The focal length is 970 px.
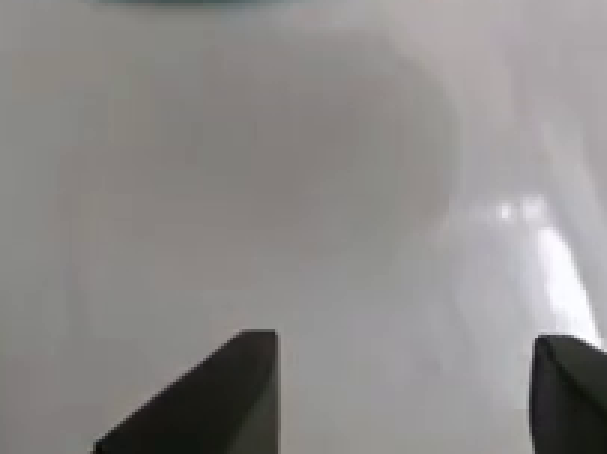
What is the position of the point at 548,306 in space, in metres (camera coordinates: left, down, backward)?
(-0.096, 0.031, -0.380)

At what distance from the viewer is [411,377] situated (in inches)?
14.92

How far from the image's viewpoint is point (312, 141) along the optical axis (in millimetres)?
403

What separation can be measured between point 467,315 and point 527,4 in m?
0.135

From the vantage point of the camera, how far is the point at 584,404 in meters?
0.087

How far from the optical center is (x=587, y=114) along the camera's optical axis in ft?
1.294

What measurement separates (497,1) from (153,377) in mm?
212

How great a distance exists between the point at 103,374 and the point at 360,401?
10.3cm

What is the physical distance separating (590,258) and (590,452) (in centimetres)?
30.9

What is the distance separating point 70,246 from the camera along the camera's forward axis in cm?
40.0

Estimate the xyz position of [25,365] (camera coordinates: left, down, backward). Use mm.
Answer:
(112, 56, -390)

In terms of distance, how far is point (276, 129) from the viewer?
15.94 inches

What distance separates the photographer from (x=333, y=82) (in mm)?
407

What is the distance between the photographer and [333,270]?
0.390 metres

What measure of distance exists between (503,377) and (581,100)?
0.118 metres

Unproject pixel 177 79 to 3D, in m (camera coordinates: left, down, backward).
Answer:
(0.054, -0.064, -0.414)

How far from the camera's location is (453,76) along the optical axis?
40.3 centimetres

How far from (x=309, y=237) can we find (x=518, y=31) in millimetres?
124
